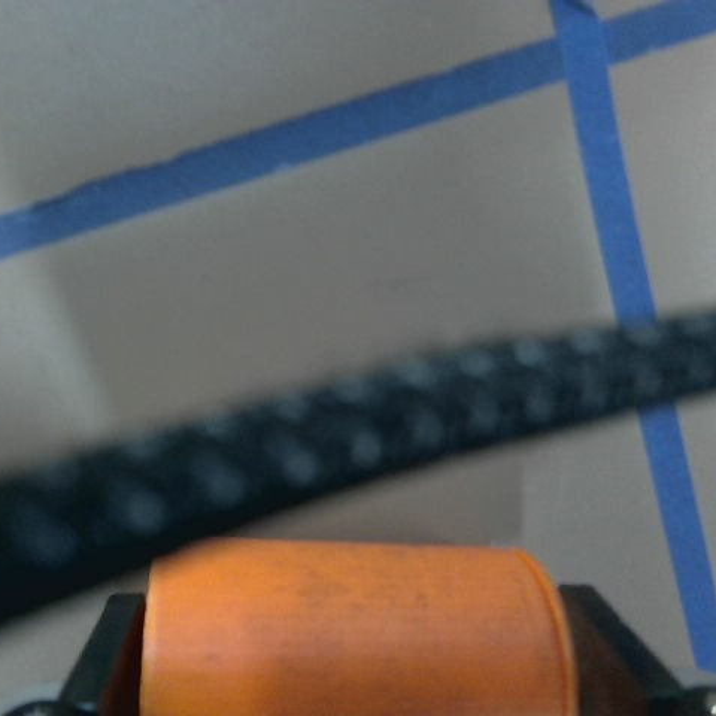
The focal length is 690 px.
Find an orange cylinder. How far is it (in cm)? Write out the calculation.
Position in the image: (263, 627)
Opposite edges: (145, 627), (567, 627)
Apparent span = 567 - 145 = 422 px
Actual span ≈ 7.6 cm
Depth = focal length · actual span / apparent span = 690 · 7.6 / 422 = 12.4 cm
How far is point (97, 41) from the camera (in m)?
0.144
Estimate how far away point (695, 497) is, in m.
0.176
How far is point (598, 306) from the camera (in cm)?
16.5
